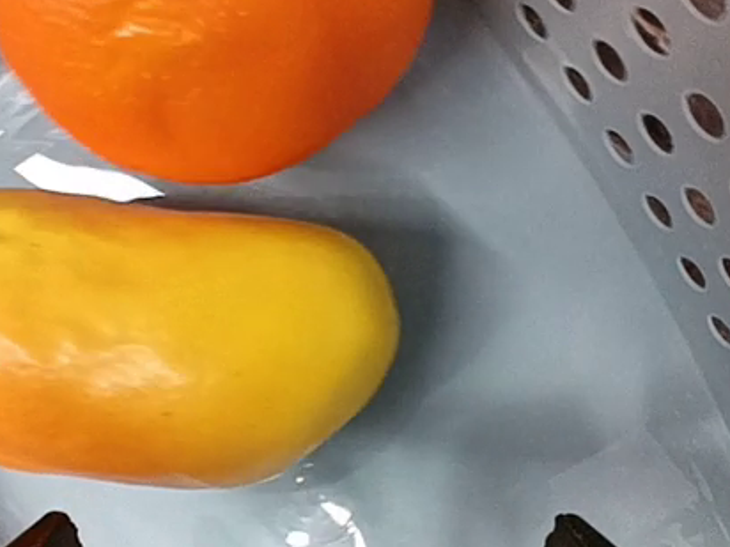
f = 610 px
### Guess how far the spot at pixel (725, 50) is from the lens. Roughly is fine. Say it as you would aloud.
seven centimetres

### Guess how far the spot at pixel (263, 347) is from the lens. Roughly is fine. Say it as you would aloud.
ten centimetres

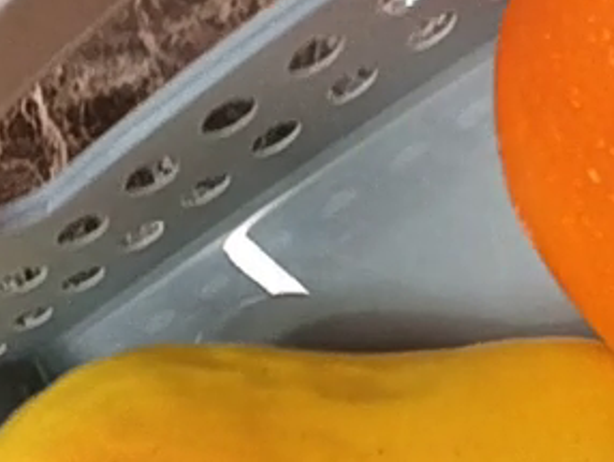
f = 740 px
### Guess how far the spot at pixel (59, 458) is from the lens. Roughly is fine. Say it as you would aloud.
nine centimetres

### Guess how far the spot at pixel (265, 136) is from the lens. Roughly is fine. Say it as you would aloud.
twelve centimetres

